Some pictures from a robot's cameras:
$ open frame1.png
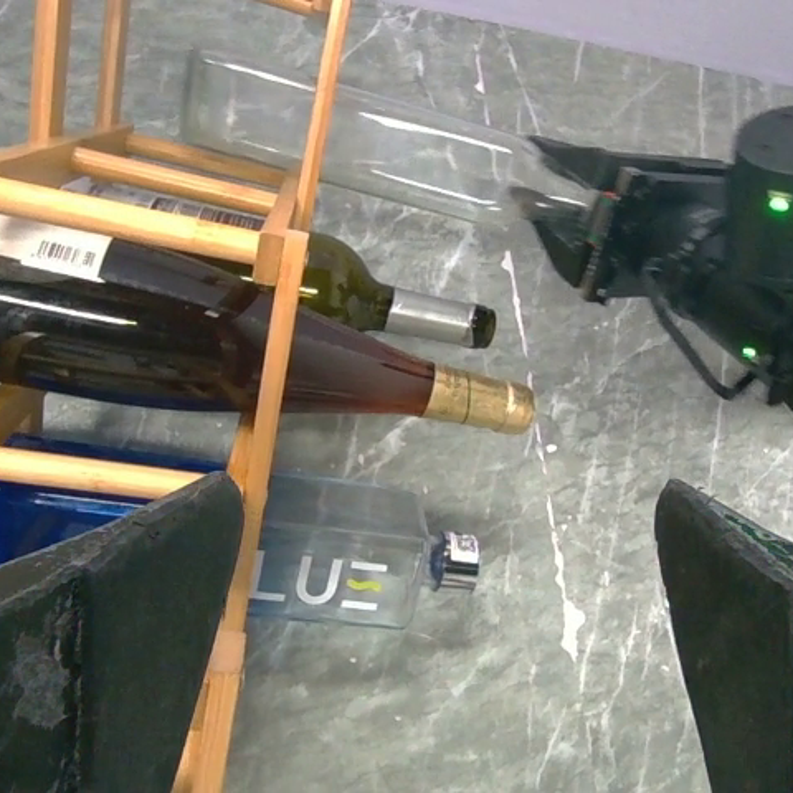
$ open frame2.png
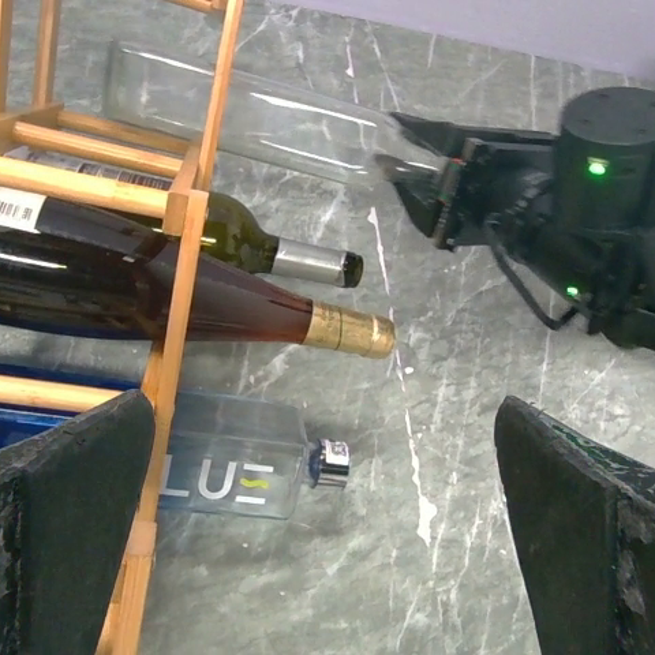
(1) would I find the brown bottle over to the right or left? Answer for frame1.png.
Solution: left
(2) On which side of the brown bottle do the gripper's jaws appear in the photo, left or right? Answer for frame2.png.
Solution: right
